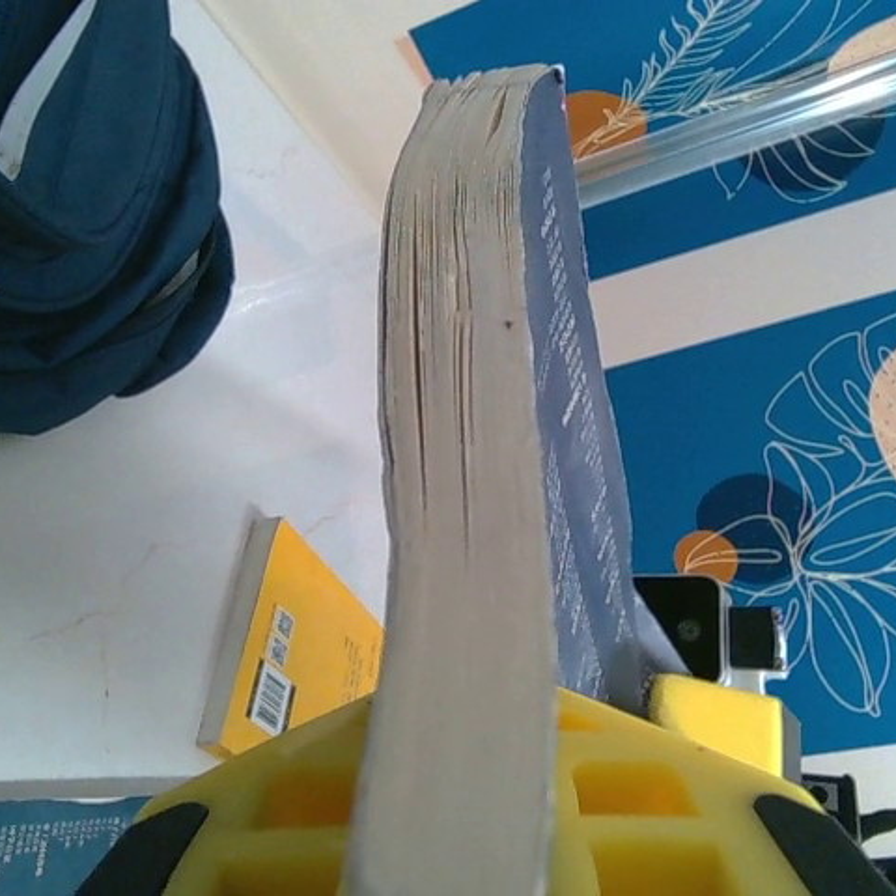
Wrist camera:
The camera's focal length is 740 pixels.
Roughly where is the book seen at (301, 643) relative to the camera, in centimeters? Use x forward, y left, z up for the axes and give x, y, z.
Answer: (44.3, 10.2, -11.9)
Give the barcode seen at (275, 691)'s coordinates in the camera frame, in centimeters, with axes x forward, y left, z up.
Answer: (40.9, 10.9, -13.7)
